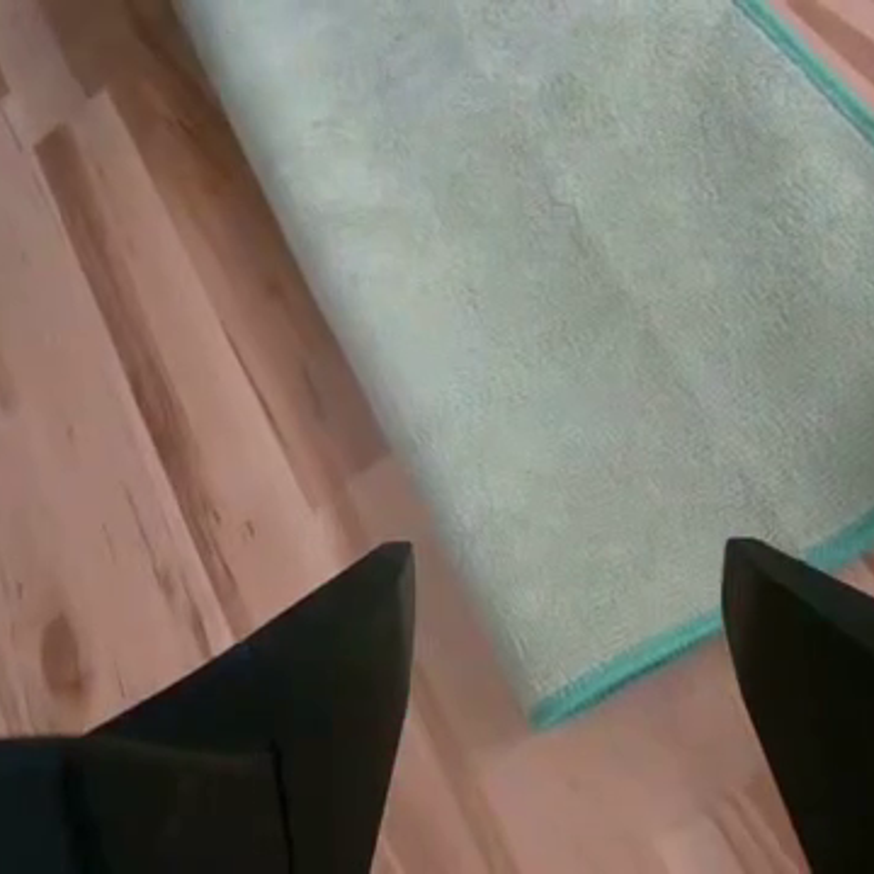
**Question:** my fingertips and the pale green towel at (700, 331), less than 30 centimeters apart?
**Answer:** yes

